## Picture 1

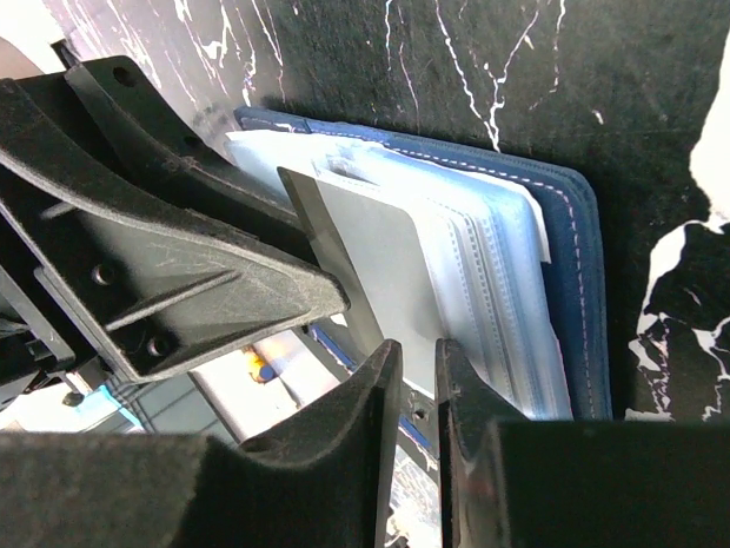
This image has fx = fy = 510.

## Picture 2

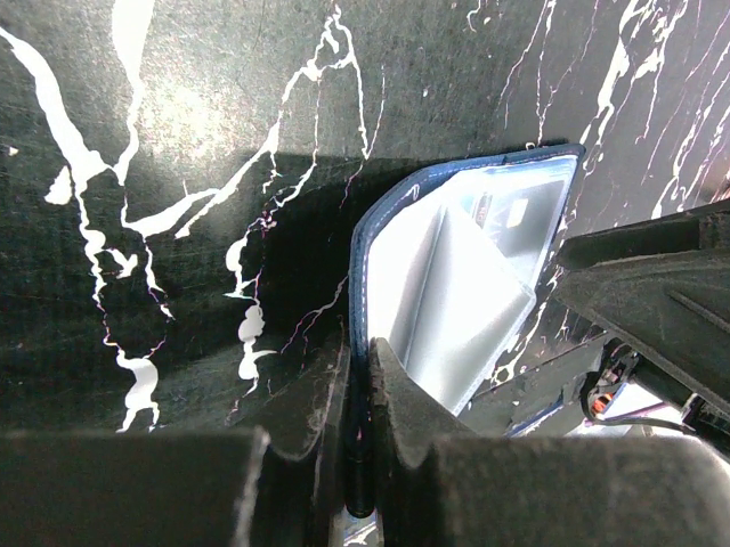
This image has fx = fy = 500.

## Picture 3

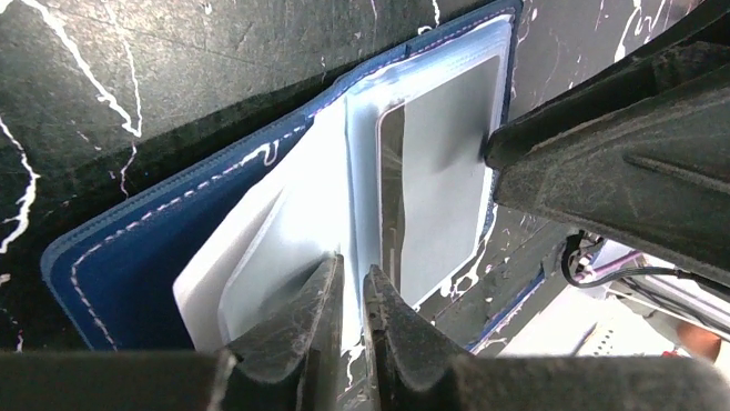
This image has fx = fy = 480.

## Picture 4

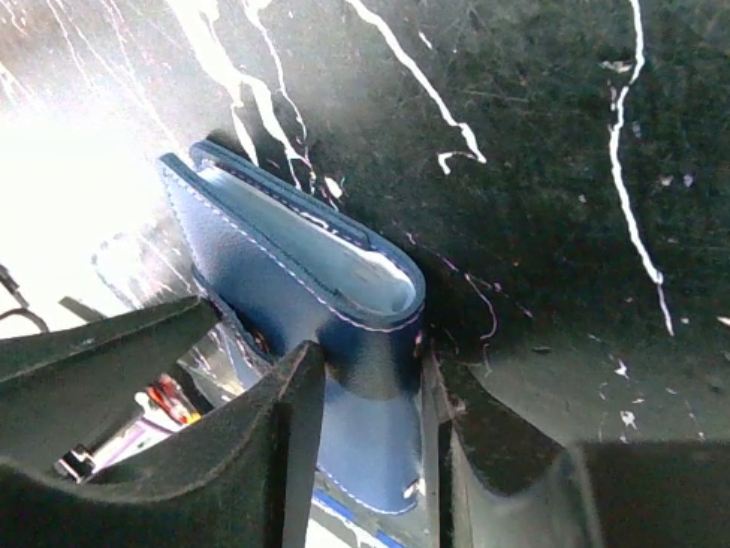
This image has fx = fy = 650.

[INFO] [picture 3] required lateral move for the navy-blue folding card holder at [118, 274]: left
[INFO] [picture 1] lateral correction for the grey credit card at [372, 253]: left
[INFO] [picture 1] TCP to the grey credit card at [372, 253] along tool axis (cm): 2.1
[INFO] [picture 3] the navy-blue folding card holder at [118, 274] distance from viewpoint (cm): 9.4
